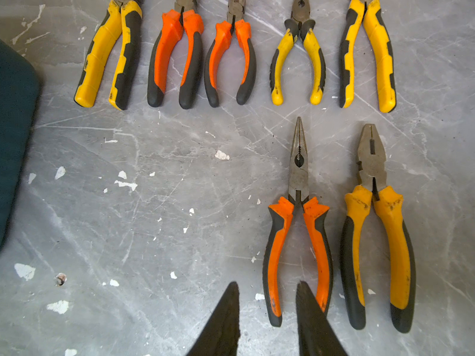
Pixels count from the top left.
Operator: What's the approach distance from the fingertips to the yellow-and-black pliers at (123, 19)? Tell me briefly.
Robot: Approximately 0.213 m.
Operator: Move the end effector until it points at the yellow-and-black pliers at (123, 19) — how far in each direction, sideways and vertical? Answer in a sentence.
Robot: Adjust 0.160 m left and 0.138 m up.
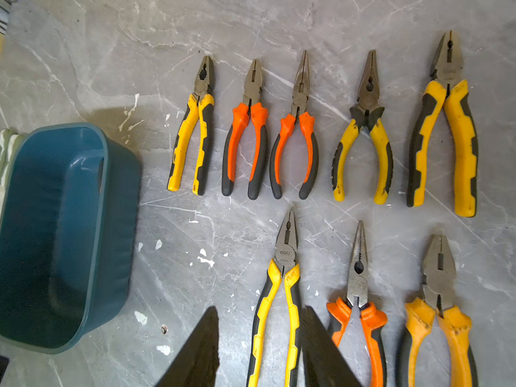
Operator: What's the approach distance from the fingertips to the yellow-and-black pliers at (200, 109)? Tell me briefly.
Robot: Approximately 0.238 m.
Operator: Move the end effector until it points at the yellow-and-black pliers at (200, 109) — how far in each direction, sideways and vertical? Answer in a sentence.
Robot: Adjust 0.074 m left and 0.054 m up.
